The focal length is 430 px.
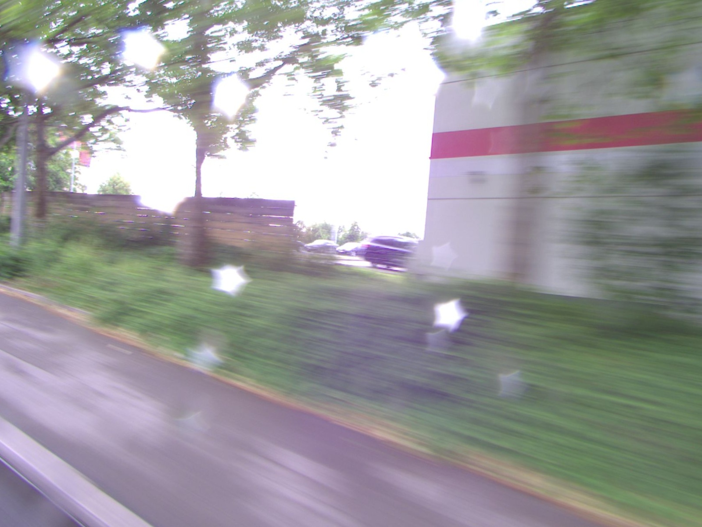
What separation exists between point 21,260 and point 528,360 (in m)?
11.2

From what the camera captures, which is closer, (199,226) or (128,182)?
(199,226)

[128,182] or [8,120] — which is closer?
[8,120]

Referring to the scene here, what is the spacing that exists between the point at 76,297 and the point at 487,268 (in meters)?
10.1

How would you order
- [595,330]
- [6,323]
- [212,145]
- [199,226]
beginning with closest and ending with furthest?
[212,145] → [595,330] → [6,323] → [199,226]

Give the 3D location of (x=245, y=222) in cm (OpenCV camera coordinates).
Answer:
(-321, -120, 1336)

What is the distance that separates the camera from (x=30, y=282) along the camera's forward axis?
914 centimetres

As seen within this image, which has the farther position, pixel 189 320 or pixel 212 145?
pixel 189 320

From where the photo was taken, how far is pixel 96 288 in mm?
7755

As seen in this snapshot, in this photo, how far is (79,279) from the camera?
801 cm

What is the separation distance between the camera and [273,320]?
5082 millimetres

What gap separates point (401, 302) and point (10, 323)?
5.68 meters

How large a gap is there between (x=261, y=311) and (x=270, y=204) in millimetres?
7583

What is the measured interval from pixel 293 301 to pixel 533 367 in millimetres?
2830

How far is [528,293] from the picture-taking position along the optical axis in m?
5.74

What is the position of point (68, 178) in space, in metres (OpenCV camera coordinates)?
(-38.92, -11.19, 61.28)

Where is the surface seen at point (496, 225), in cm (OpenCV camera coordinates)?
(423, -105, 1248)

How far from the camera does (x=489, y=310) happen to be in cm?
477

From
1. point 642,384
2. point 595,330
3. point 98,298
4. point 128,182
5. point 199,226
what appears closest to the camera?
point 642,384

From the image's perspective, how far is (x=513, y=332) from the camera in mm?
4657

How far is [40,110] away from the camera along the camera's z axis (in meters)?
13.4

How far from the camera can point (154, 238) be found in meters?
14.9

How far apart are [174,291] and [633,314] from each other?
6356mm
